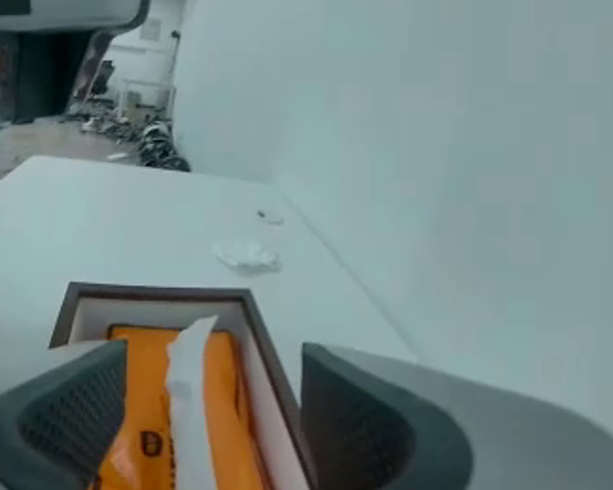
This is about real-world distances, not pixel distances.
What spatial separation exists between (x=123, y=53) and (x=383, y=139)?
8063 millimetres

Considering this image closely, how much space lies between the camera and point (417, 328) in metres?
0.360

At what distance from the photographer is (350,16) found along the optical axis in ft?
1.481

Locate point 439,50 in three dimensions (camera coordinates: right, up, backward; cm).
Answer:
(18.3, 23.0, -31.7)

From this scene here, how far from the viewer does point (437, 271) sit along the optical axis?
1.126 feet

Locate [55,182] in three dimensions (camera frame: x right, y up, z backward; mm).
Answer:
(-412, 97, -347)

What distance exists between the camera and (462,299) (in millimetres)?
315

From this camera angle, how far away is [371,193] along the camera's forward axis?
441mm

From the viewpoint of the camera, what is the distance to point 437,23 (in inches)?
12.23

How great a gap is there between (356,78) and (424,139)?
189 millimetres

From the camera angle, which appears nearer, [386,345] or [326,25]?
[386,345]

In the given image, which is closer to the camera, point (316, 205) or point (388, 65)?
point (388, 65)

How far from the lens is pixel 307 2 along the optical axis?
0.578 m

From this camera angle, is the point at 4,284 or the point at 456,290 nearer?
the point at 4,284

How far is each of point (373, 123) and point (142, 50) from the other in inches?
312.30

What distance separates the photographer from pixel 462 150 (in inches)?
12.32

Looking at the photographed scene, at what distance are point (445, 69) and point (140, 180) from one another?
1.716 feet
